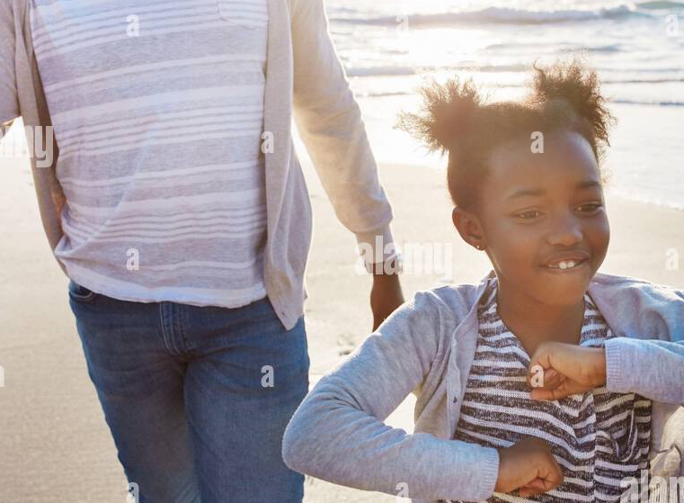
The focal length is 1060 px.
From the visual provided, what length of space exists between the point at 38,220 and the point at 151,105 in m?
5.80

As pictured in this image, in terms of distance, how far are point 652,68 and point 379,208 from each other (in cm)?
1515

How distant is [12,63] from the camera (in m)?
2.41

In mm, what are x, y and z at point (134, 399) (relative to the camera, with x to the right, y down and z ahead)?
(-479, 342, 2476)

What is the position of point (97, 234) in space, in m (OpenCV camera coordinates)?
(-0.53, -0.04, 2.36)

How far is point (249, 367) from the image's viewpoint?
2.39 meters

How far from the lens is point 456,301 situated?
2.00 m

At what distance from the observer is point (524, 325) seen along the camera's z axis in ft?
6.45

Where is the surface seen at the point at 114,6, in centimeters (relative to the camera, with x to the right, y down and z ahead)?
(-48, -52, 233)

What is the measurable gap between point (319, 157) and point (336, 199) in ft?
0.38

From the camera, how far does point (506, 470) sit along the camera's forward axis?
1.68 metres

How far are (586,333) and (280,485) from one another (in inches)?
33.4

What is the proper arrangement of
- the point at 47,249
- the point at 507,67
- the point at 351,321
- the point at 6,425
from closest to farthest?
1. the point at 6,425
2. the point at 351,321
3. the point at 47,249
4. the point at 507,67

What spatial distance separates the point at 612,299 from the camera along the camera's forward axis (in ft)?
6.65

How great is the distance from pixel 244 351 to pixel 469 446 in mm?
820

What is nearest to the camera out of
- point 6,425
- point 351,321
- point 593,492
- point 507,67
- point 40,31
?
point 593,492

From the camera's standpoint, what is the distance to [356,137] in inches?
107

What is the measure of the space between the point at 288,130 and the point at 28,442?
102 inches

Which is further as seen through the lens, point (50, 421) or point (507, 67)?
point (507, 67)

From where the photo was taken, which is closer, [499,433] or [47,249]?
[499,433]

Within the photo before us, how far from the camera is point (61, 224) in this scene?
250 centimetres

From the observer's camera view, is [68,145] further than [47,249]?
No

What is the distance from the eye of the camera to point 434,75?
207 centimetres
